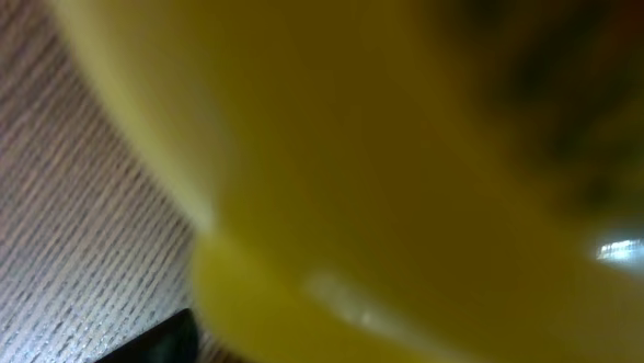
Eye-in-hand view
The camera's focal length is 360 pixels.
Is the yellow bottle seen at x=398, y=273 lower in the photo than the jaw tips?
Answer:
No.
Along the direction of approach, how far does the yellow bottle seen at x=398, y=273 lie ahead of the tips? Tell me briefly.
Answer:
Roughly 0.017 metres.
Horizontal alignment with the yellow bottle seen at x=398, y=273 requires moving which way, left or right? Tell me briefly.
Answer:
Easy: right.
